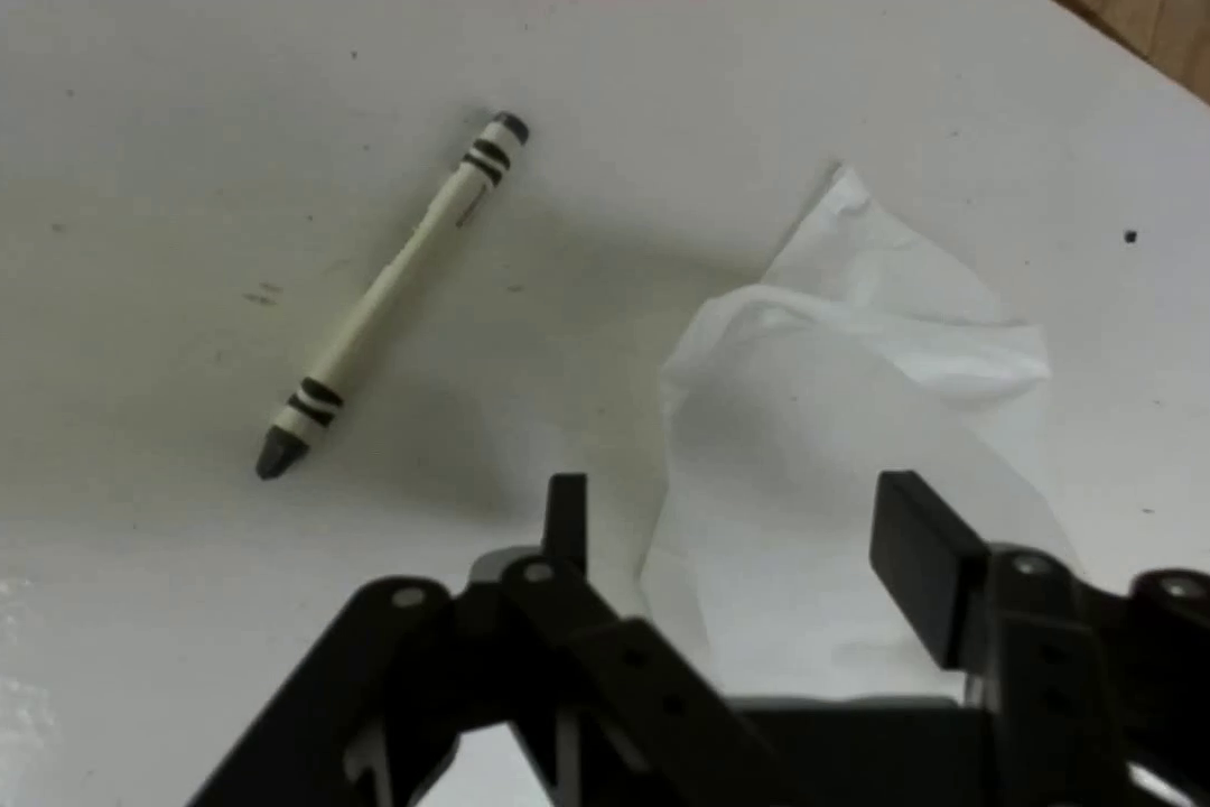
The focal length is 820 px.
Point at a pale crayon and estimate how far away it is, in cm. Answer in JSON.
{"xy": [388, 290], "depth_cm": 16.5}
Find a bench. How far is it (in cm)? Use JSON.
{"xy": [90, 370], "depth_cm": 14.5}
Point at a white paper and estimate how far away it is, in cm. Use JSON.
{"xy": [804, 448], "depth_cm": 21.5}
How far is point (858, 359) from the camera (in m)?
0.22
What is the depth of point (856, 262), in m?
0.22
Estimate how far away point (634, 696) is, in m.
0.09
